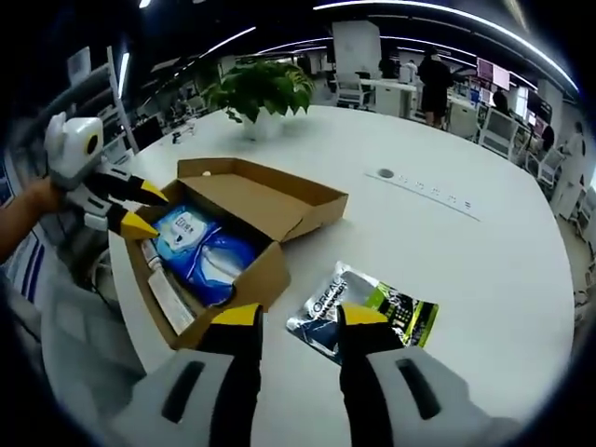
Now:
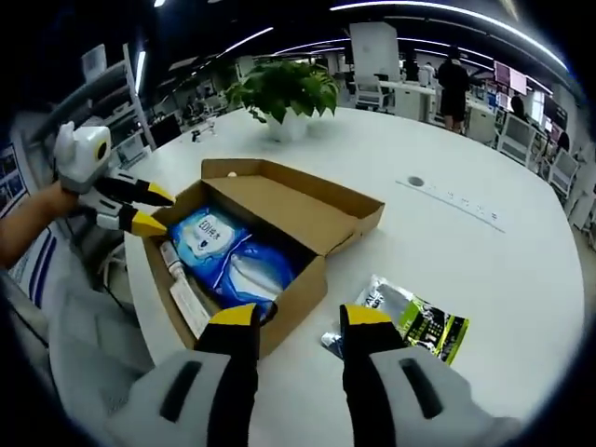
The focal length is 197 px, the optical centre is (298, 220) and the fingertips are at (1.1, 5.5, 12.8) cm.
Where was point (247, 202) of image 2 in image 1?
[217, 198]
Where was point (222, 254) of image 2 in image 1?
[194, 247]
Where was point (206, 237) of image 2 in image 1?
[181, 232]
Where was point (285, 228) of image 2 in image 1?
[249, 220]
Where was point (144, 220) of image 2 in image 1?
[132, 221]
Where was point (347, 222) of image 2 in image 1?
[304, 210]
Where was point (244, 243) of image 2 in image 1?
[214, 235]
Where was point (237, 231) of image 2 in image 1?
[209, 225]
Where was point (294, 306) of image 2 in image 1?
[255, 291]
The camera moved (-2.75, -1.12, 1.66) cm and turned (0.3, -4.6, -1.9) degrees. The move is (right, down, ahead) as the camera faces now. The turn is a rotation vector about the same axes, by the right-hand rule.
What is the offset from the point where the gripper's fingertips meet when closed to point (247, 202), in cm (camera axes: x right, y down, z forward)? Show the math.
Match in image 1: (217, 198)
Lens distortion: too large to triangulate
Depth by eye ≈ 26.9 cm
Right of the camera ≈ -7.2 cm
Down from the camera ≈ -2.5 cm
Offset = (right, down, depth) - fingertips = (-7.2, -2.5, 26.9) - (1.1, 5.5, 12.8) = (-8.3, -8.0, 14.1) cm
Between the fingers? no
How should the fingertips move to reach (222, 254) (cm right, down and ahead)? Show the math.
Match in image 1: (194, 247)
Lens distortion: large, but it has little effect on this depth
Corrected for the turn = (194, 247) rotated by (-0.3, 4.6, 1.9) degrees = (213, 244)
Parallax in y = 244 - 254 = -10 px
Pixels from centre = 244 - 220 = 24 px
Depth = (focal length × move down - pixels from centre × move ahead) / parallax = (197 × (-1.12) - 24 × 1.66) / (-10) = (-220.64 - 39.84) / (-10) = -260.48 / (-10) = 26.0 cm
Right of the camera ≈ -10.9 cm
Down from the camera ≈ 4.9 cm
Offset = (right, down, depth) - fingertips = (-10.9, 4.9, 26.0) - (1.1, 5.5, 12.8) = (-12.0, -0.6, 13.2) cm
Between the fingers? no
